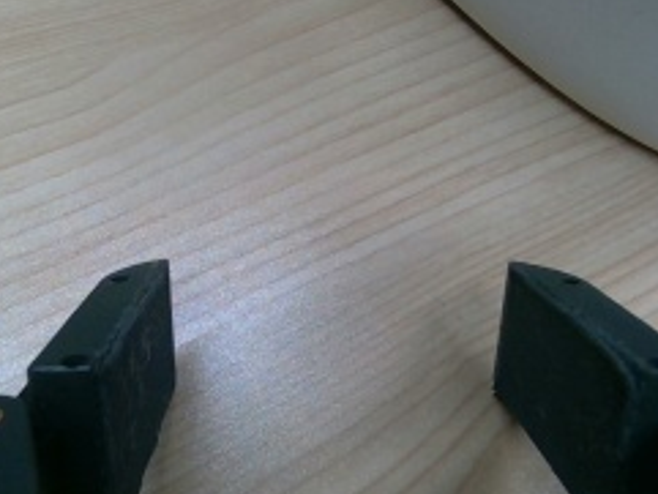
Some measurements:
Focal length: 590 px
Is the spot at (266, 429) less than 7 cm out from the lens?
No.
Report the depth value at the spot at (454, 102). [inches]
5.7 in.
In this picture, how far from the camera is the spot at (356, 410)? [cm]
10.2 cm.
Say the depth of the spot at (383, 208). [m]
0.126 m.
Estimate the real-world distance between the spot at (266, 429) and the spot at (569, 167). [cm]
8.8 cm.
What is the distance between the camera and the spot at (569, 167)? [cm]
13.6 cm.
